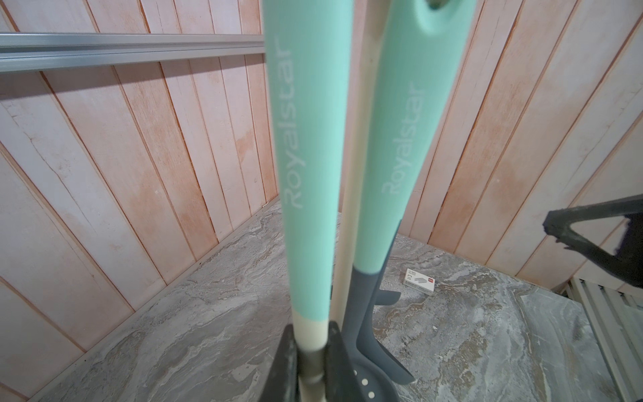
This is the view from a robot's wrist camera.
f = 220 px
I'm trying to figure out how much farther back point (x=190, y=239) is than point (x=157, y=345). Any idea? Use centimetres. Answer in a sentence.

I'd say 11.9 centimeters.

Does the camera see point (x=451, y=387) from a shorter distance than point (x=96, y=46)?

No

What depth would a depth sensor at the camera report for point (x=485, y=32)? Use centimetres. Tell me briefly.

Estimated at 38.4 centimeters.

At what distance from the camera does point (x=264, y=126) appear? Use centimetres. Answer in a sentence.

That's 58.8 centimeters.

Could you estimate how far point (x=230, y=388) is from the camera? Use centimetres. Tell me briefly.

About 31.9 centimeters.

